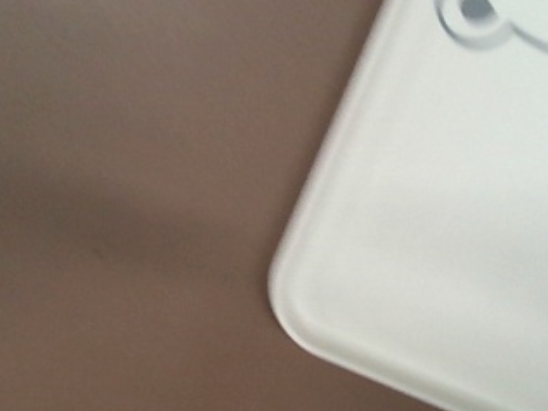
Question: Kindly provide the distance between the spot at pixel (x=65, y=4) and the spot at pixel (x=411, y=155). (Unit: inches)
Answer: 7 inches

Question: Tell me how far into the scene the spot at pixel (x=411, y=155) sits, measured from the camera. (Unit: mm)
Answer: 306 millimetres

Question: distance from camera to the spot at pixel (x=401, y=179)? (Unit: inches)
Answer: 12 inches

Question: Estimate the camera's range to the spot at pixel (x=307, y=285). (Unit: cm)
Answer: 32 centimetres

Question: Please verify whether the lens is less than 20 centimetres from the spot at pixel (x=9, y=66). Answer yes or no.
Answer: no

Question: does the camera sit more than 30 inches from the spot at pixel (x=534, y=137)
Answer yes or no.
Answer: no

